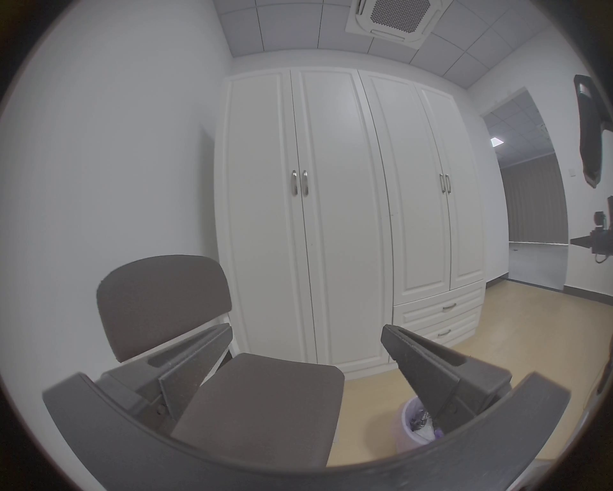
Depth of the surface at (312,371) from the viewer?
Approximately 0.403 meters.

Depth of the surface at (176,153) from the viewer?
Approximately 0.656 meters.

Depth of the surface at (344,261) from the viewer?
Approximately 0.713 meters.

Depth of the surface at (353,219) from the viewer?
Approximately 0.704 meters.

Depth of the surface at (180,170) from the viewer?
Approximately 0.699 meters.

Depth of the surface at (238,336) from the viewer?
Approximately 0.710 meters.

